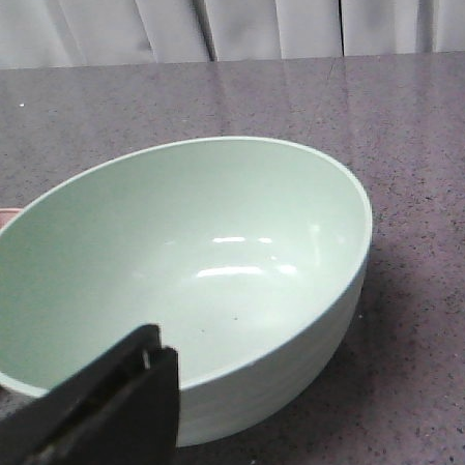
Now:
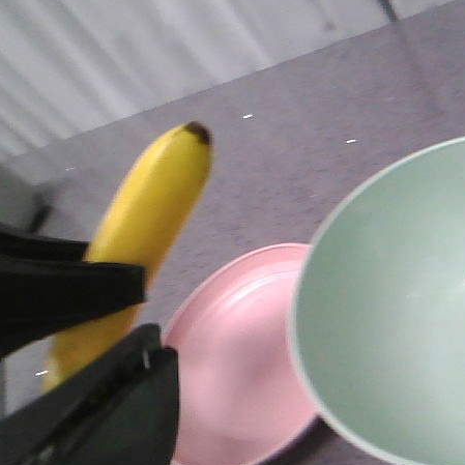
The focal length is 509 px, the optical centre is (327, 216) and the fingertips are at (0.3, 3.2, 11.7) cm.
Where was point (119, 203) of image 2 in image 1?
out of view
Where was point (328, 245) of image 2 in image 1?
[43, 214]
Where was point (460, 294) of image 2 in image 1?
[189, 282]
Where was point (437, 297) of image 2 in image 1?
[166, 282]
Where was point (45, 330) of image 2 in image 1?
out of view
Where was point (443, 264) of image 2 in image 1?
[180, 252]
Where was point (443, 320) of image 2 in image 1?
[167, 304]
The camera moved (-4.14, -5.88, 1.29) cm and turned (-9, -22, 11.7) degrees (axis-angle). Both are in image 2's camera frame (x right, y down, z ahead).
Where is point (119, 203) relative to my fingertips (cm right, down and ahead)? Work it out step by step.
Same point in image 1: out of view, so can't triangulate
Depth ≈ 28.3 cm
Right of the camera = (x - centre x) · depth / focal length = (119 - 327) · 28.3 / 509 = -11.6 cm
Down from the camera = (y - centre y) · depth / focal length = (203 - 216) · 28.3 / 509 = -0.7 cm
From the fingertips = (right, down, depth) - fingertips = (-11.6, -0.7, 28.3) - (0.3, 3.2, 11.7) = (-11.9, -3.9, 16.6) cm
Is that point where the fingertips would close? no
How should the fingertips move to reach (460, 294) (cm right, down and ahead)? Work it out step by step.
Same point in image 1: (189, 282)
Lens distortion: small
With the camera's turn undone = (189, 282) rotated by (9, 22, -11.7) degrees = (395, 207)
Disparity in y = 207 - 294 = -87 px
Pixels from centre = 207 - 216 = -9 px
Depth = (focal length · move down - pixels from centre · move ahead) / disparity = (509 · (-5.88) - (-9) · 1.29) / (-87) = (-2992.92 - (-11.61)) / (-87) = -2981.31 / (-87) = 34.3 cm
Right of the camera = (x - centre x) · depth / focal length = (460 - 327) · 34.3 / 509 = 9.0 cm
Down from the camera = (y - centre y) · depth / focal length = (294 - 216) · 34.3 / 509 = 5.3 cm
From the fingertips = (right, down, depth) - fingertips = (9.0, 5.3, 34.3) - (0.3, 3.2, 11.7) = (8.7, 2.1, 22.6) cm
Is that point where the fingertips would close? no
